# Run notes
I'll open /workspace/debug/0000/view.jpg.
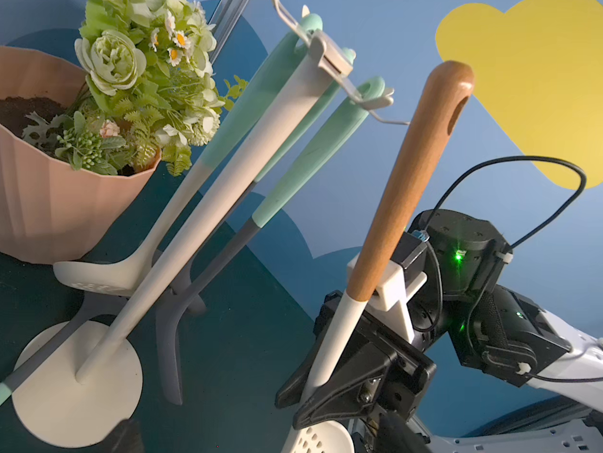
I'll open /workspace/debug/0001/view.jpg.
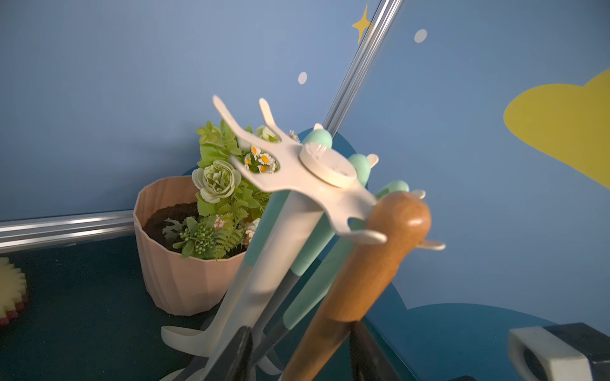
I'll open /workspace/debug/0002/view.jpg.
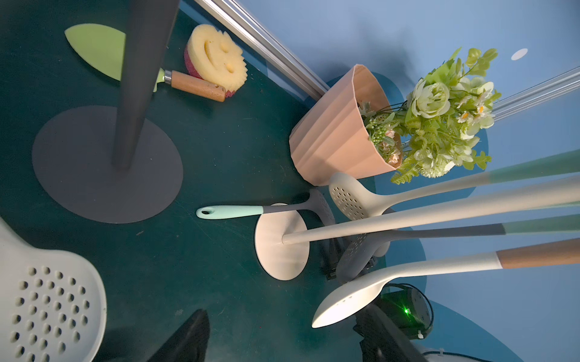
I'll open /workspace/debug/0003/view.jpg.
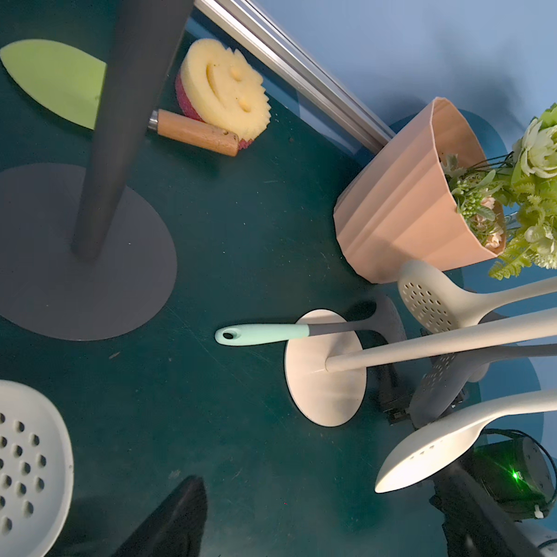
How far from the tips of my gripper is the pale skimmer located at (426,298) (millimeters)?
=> 245 millimetres.
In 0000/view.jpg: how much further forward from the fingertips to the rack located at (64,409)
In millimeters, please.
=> 168 millimetres.
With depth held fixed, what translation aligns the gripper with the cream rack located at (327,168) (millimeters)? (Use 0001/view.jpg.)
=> Right: 11 millimetres / up: 61 millimetres.
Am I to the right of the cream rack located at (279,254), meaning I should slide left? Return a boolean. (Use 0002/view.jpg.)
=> True
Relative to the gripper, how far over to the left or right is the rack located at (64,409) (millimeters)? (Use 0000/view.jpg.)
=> Left: 208 millimetres.
